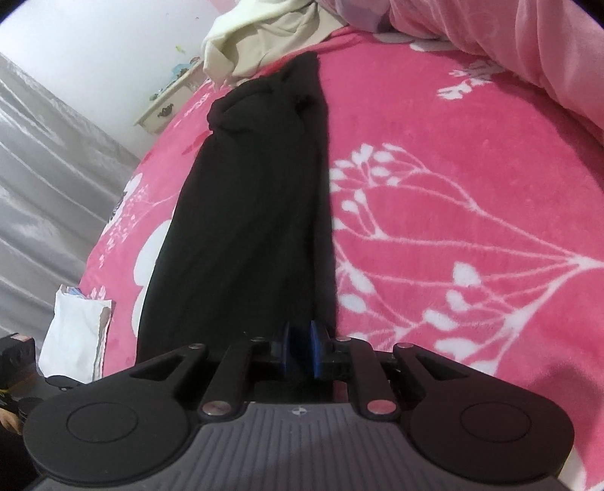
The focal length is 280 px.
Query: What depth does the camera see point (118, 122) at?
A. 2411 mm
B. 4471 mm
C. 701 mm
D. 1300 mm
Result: D
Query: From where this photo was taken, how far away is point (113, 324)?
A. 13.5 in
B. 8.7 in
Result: A
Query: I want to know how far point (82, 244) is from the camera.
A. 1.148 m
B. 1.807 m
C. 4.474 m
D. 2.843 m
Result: A
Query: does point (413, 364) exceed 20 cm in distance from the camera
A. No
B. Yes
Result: A
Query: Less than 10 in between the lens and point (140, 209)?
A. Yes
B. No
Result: B
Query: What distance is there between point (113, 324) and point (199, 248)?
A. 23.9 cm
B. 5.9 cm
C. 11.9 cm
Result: A
